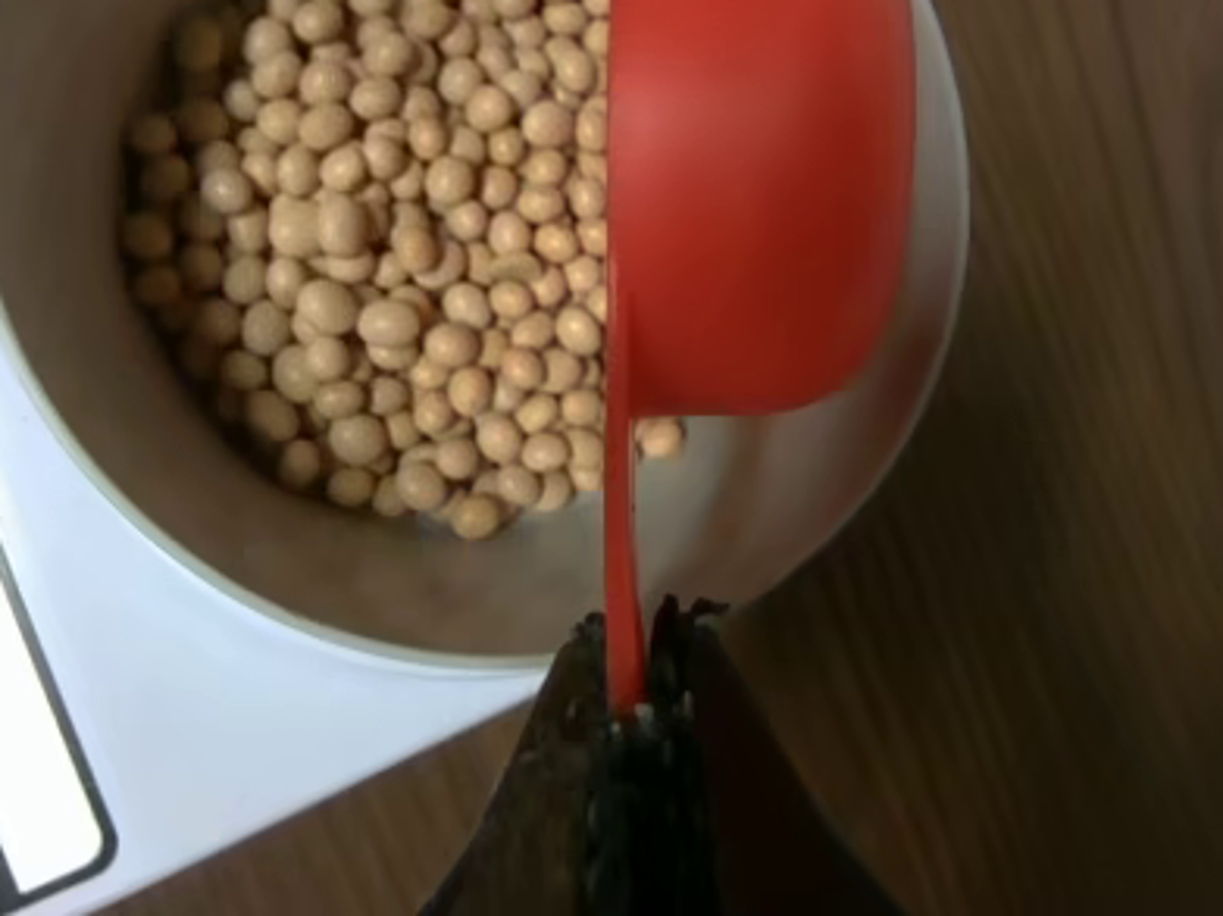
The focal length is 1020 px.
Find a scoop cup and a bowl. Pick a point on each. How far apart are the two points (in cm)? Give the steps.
Scoop cup: pixel (761, 135), depth ≈ 8.9 cm
Bowl: pixel (42, 73), depth ≈ 11.3 cm
Difference in the image plane ≈ 7.8 cm
Depth difference = 11.3 − 8.9 = 2.4 cm
Distance = √(difference in the image plane² + depth difference²) = √(7.8² + 2.4²) = 8.2 cm
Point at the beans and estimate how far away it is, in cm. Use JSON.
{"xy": [370, 261], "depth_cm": 14.2}
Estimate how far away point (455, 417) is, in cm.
14.9
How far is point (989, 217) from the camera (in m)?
0.241
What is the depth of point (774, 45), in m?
0.090
